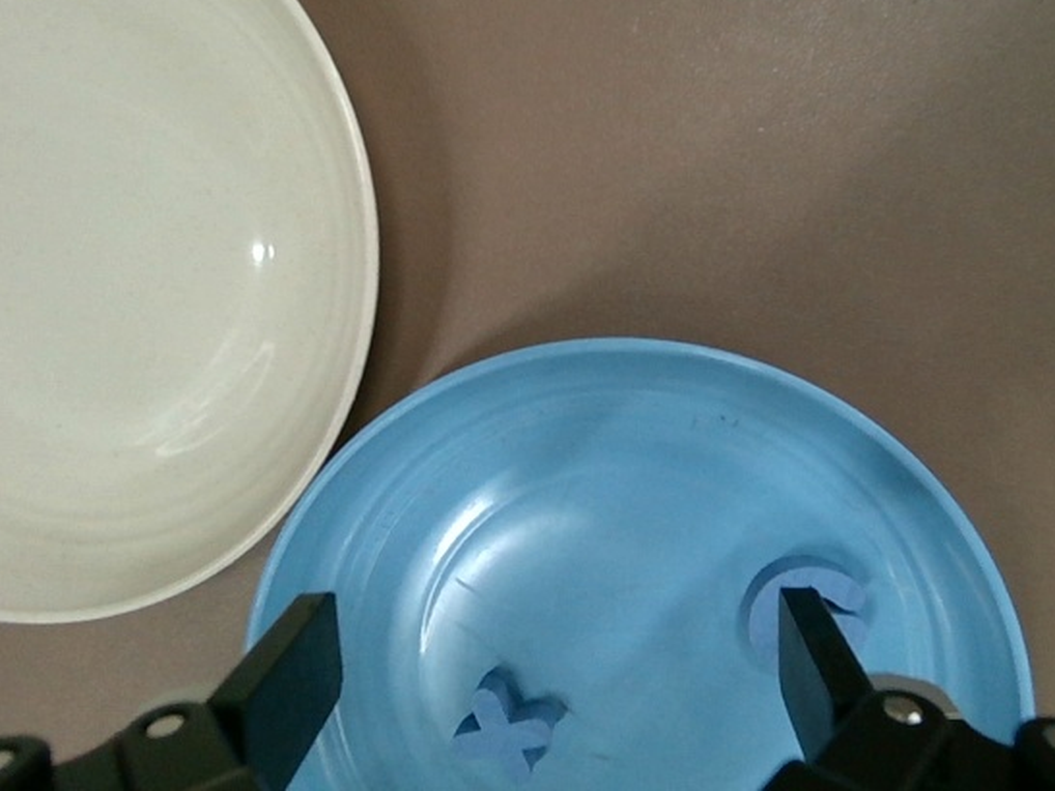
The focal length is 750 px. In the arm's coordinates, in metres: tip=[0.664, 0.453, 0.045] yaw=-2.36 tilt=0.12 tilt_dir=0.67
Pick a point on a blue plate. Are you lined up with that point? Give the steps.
Blue plate: pixel (567, 515)
Where the gripper would land: (584, 530)
Gap right in the image ≈ -0.004 m
Gap up in the image ≈ 0.004 m
Image right, in the arm's axes = (cos(yaw), sin(yaw)) = (cos(-2.36), sin(-2.36)) = (-0.710, -0.704)
Image up, in the arm's axes = (-sin(yaw), cos(yaw)) = (0.704, -0.710)
Move = gap right · image right + gap up · image up = -0.004 · (-0.710, -0.704) + 0.004 · (0.704, -0.710) = (0.006, 0.000) m
Goal = tip + move = (0.664, 0.453) + (0.006, 0.000) = (0.670, 0.453) m
Length of the move = √(0.006² + 0.000²) = 0.006 m
Lined up (within 0.02 m)? 0.006 < 0.02, so yes
